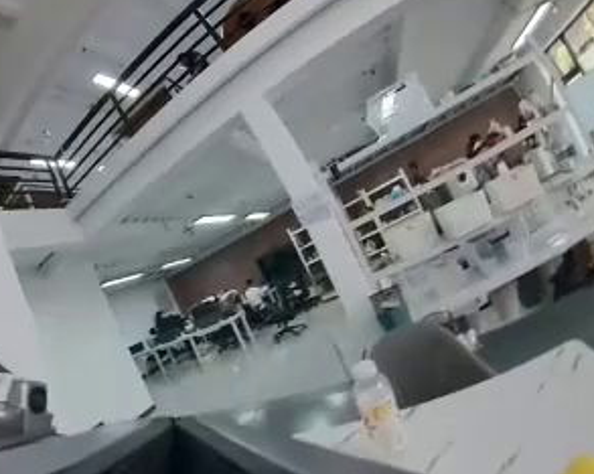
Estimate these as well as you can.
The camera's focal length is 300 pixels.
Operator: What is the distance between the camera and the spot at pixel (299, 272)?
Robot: about 18 feet
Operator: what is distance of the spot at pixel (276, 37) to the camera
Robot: about 8 feet
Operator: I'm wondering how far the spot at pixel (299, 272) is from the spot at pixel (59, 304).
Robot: about 13 feet
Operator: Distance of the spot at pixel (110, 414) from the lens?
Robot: about 12 feet
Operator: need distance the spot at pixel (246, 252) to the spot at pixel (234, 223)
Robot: about 2 feet
